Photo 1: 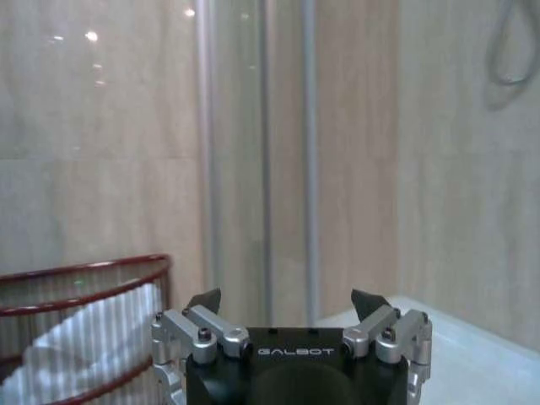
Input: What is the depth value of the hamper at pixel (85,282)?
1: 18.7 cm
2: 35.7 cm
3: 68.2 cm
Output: 3
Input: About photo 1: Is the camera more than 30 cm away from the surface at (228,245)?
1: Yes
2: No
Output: 1
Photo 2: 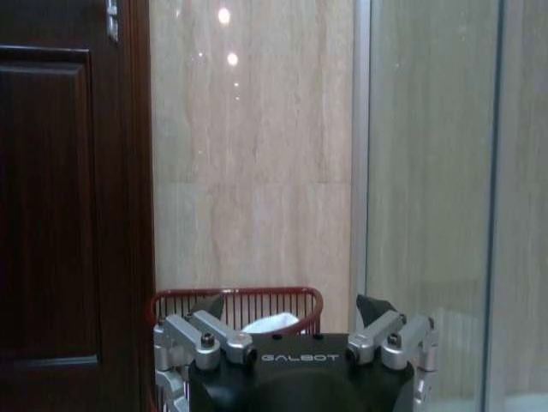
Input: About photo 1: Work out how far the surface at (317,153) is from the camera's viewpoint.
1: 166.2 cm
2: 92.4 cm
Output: 2
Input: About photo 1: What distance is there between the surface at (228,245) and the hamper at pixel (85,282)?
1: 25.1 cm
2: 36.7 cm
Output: 2
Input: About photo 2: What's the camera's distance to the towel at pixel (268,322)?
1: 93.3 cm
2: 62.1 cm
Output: 2
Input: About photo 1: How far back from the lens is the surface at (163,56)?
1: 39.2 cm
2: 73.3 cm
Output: 2
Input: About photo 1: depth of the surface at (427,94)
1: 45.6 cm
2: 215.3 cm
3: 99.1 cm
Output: 3
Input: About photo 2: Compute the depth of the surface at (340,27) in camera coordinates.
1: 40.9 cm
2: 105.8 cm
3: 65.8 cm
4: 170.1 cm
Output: 3
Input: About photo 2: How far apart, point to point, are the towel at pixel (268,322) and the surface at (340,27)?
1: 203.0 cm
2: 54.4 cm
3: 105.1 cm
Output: 2
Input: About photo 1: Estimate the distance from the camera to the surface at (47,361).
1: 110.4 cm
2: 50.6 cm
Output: 2
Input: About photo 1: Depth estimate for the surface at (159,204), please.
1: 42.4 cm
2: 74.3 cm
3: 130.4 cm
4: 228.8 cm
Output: 2
